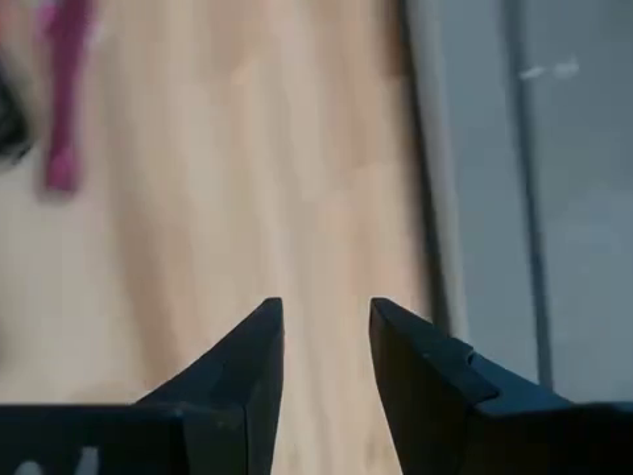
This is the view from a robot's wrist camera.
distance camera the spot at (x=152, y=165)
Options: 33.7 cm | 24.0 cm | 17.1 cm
33.7 cm
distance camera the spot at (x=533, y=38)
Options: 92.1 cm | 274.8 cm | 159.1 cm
159.1 cm
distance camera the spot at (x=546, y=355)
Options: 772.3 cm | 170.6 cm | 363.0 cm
170.6 cm
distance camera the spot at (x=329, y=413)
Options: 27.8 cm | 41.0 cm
41.0 cm
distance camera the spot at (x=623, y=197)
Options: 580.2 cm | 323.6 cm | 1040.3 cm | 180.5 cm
180.5 cm
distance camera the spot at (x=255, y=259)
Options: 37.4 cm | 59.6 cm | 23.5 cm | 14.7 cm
37.4 cm
